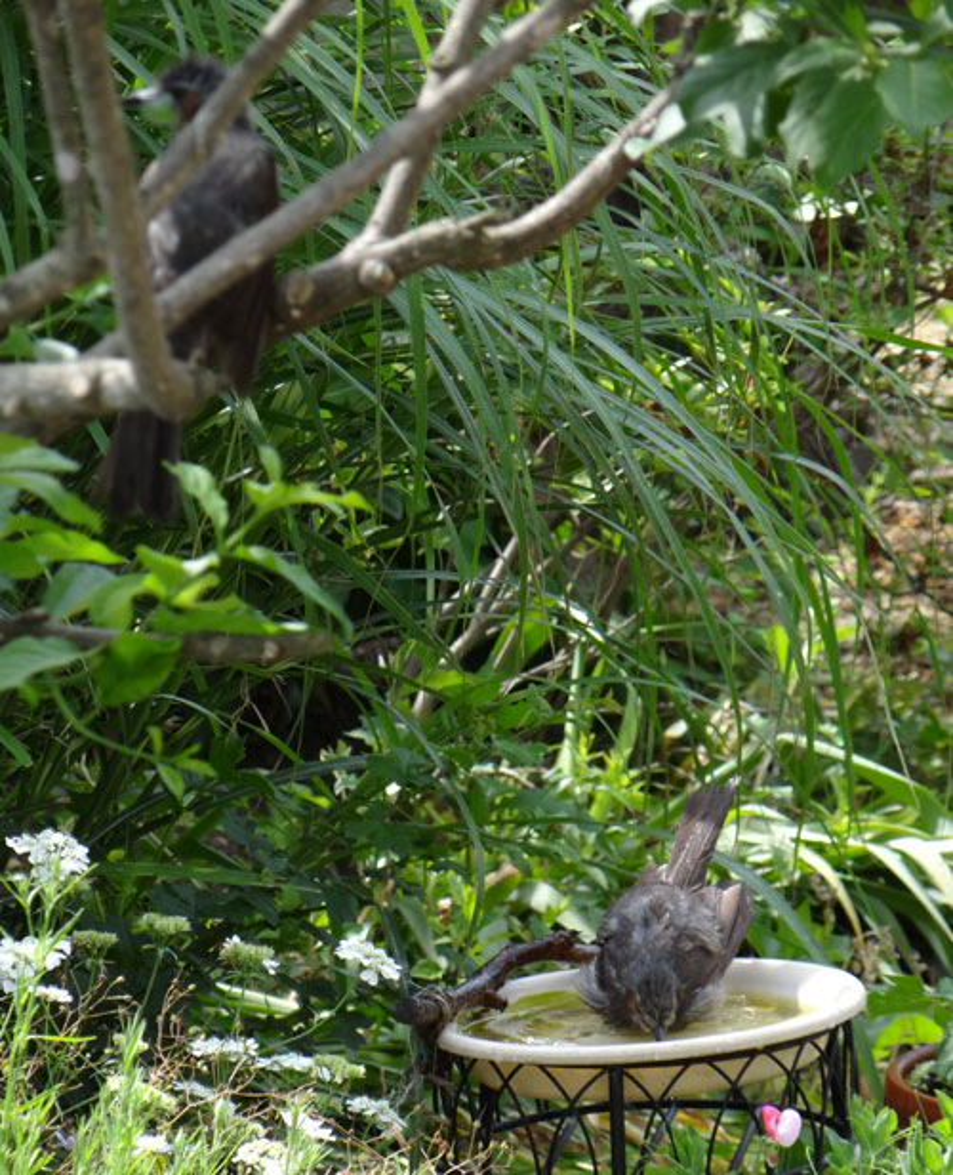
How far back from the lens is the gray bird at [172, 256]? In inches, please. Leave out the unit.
48.8
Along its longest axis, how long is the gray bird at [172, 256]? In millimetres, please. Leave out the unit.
244
